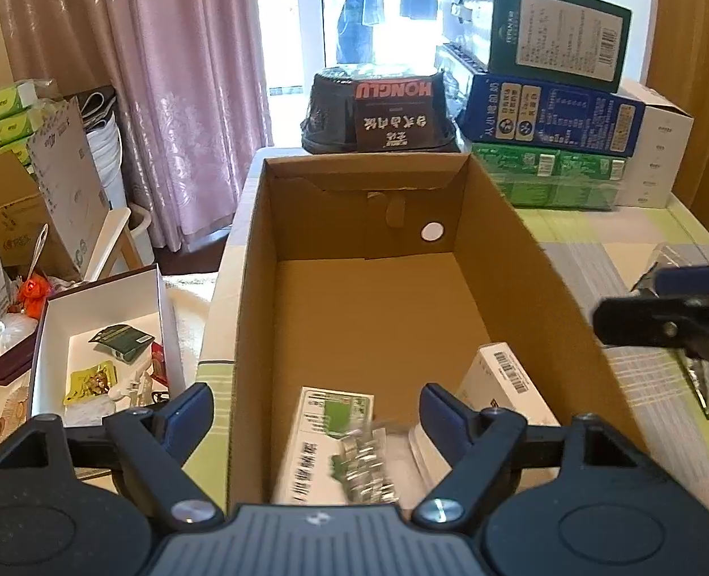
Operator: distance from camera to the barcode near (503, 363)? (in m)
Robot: The depth is 0.284 metres.
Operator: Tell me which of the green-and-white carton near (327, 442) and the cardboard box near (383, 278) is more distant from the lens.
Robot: The cardboard box is the more distant one.
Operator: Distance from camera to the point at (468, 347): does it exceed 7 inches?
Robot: yes
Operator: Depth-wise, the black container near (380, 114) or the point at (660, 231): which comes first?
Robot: The black container near (380, 114), by the look of it.
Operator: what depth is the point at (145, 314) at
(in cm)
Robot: The camera is 76.1 centimetres from the point at (145, 314).
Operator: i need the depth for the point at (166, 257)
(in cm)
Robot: Around 166.8 centimetres.
